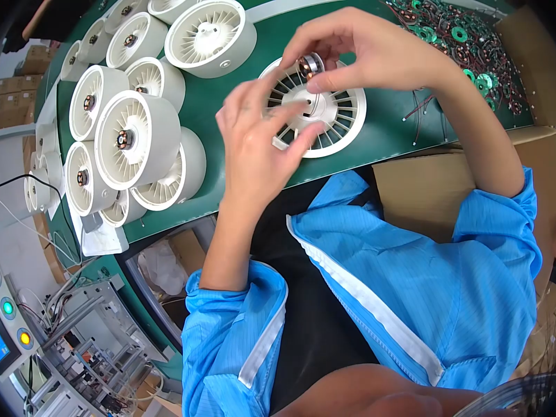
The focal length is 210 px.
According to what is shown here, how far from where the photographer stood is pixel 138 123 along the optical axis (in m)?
0.24

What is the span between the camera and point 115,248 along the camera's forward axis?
41.2 centimetres

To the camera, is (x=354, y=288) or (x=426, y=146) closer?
(x=354, y=288)

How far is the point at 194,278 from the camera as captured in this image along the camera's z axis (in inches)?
14.72

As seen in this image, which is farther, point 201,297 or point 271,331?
point 201,297

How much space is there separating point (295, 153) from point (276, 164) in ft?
0.09

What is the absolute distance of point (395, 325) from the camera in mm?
147

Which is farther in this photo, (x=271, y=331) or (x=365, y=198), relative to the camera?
(x=365, y=198)

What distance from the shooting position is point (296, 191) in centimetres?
49.0

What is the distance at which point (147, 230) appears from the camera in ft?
1.33

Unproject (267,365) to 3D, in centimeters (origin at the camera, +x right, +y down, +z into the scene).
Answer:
(-1.1, 16.3, 17.7)

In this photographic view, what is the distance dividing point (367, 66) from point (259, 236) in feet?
1.39

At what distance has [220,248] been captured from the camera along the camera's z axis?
0.938ft

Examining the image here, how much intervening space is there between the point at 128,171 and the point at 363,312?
1.160ft

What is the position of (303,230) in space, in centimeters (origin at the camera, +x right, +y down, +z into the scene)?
(3.9, 3.4, 32.3)

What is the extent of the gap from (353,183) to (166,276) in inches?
36.23

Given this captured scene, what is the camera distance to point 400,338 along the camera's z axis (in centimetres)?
13.8

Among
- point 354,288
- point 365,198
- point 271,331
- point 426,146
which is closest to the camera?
point 354,288

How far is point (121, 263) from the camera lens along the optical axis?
468mm

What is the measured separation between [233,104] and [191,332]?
34.0 centimetres

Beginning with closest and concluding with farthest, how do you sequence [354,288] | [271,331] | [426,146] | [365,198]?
[354,288], [271,331], [426,146], [365,198]

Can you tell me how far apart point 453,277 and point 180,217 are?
440 millimetres

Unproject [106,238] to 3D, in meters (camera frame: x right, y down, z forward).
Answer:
(-0.443, 0.073, 0.416)
